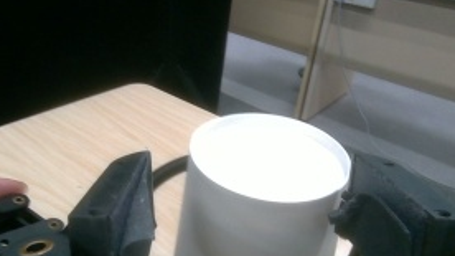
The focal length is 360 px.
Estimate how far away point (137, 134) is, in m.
0.40
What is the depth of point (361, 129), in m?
1.61
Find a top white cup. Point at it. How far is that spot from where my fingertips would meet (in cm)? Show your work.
Where the fingertips would meet: at (245, 172), depth ≈ 11.2 cm
Top white cup: at (256, 218), depth ≈ 11.5 cm
Forward = object depth − fingertip depth = 11.5 − 11.2 = 0.3 cm
Right of the fingertips ≈ 0.4 cm
Down from the fingertips ≈ 1.5 cm
Distance = √(forward² + right² + down²) = √(0.3² + 0.4² + 1.5²) = 1.6 cm
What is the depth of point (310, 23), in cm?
140.4
